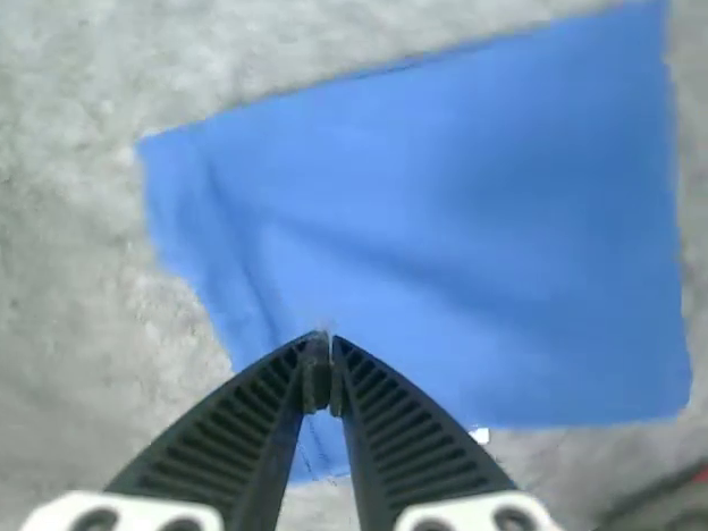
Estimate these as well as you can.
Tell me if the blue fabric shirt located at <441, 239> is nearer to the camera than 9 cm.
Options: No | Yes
No
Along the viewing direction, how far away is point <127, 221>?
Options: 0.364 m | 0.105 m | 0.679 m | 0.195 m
0.195 m
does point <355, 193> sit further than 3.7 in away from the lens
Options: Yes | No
Yes
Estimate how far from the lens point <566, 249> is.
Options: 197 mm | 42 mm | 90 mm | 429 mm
197 mm
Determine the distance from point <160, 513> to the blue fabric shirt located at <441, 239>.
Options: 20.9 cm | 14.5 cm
14.5 cm
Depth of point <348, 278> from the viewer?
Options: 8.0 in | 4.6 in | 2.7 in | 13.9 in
8.0 in
